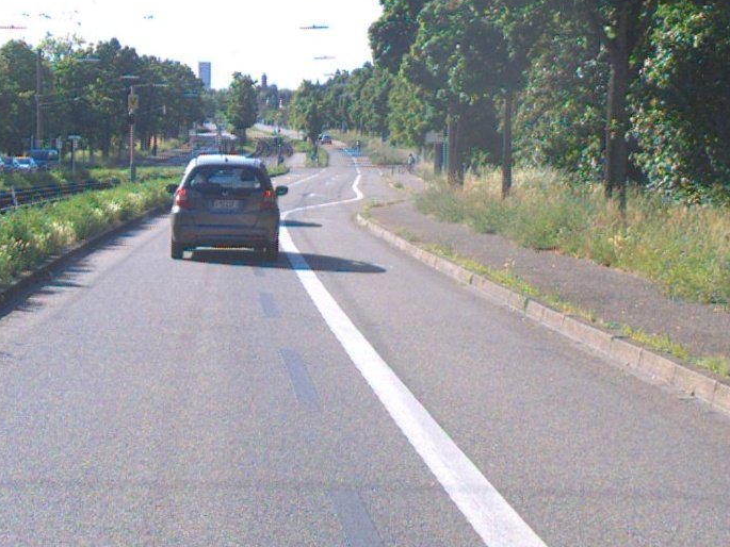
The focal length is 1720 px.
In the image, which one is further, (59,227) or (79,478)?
(59,227)

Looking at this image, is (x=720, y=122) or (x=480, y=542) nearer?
(x=480, y=542)

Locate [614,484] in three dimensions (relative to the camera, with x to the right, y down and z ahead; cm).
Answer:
(120, 97, 855)

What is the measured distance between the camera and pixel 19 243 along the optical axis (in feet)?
67.8

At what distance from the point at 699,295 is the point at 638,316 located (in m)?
2.04

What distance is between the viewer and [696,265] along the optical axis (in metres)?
19.7

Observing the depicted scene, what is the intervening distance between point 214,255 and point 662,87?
15185mm

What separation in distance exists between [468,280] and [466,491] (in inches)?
587

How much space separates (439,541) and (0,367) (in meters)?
5.86

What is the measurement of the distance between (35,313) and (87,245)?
1109 centimetres

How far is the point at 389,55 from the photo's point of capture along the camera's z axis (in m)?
52.2

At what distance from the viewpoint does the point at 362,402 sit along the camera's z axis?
10960 millimetres

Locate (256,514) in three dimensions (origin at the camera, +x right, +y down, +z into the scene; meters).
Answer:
(-0.47, 0.99, 7.49)

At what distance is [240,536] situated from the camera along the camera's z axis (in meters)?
7.01

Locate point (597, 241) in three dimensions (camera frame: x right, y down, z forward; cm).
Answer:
(320, -44, 2423)

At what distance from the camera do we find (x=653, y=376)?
42.6 feet

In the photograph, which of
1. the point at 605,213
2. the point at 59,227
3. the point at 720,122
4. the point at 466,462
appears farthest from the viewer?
the point at 720,122

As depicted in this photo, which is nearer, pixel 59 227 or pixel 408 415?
pixel 408 415

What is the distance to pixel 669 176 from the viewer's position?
4040 cm

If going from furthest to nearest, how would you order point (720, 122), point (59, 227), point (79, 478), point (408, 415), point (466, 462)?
point (720, 122) → point (59, 227) → point (408, 415) → point (466, 462) → point (79, 478)

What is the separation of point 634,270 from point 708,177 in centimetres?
1750

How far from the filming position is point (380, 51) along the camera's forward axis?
5226 centimetres

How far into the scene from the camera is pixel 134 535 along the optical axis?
6936 mm
